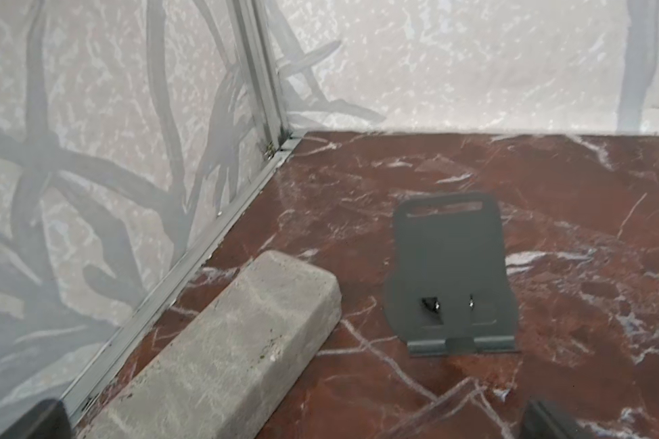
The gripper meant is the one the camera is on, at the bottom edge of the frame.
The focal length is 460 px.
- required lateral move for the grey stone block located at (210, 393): left
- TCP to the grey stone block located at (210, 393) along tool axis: 0.105 metres
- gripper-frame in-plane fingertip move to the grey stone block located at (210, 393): 0.043 metres to the left, 0.122 metres down
